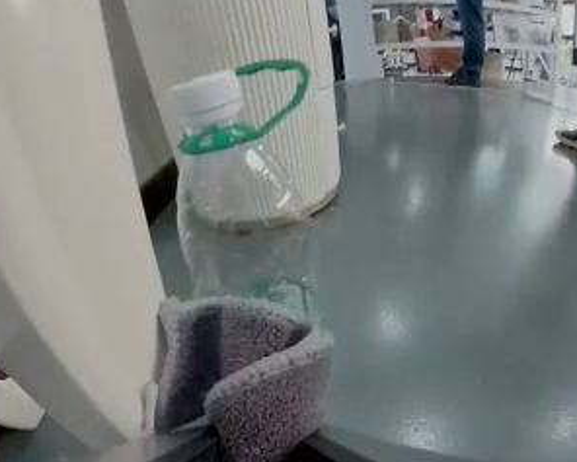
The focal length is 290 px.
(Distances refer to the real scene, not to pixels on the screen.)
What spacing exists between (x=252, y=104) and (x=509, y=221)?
1.805ft

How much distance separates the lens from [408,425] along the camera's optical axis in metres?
0.271

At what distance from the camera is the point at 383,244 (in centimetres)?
54.7

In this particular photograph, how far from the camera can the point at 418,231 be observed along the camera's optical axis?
565 mm

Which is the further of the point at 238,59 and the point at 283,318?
the point at 238,59

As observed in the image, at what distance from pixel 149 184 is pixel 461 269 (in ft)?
2.480

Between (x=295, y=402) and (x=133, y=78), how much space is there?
89.5cm

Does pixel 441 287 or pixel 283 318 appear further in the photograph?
pixel 441 287

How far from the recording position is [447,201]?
2.090ft

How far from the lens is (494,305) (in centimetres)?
38.9

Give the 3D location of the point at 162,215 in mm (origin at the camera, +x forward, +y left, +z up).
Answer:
(754, 336, 49)

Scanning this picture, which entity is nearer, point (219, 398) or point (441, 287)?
point (219, 398)

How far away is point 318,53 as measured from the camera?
0.540 meters

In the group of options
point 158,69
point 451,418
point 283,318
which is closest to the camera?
point 283,318

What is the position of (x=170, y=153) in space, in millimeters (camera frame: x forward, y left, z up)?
(861, 353, 248)

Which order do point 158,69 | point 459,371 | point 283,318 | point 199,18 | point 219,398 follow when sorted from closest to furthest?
point 219,398
point 283,318
point 459,371
point 199,18
point 158,69

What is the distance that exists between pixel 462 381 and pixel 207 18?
0.638 meters

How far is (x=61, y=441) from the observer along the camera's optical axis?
25.8cm

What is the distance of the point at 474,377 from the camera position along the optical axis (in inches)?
11.99

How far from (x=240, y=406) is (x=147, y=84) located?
921 mm

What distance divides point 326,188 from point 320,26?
0.329 metres

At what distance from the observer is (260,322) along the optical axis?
98 mm

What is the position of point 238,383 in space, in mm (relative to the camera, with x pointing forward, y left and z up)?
(76, 14, -44)
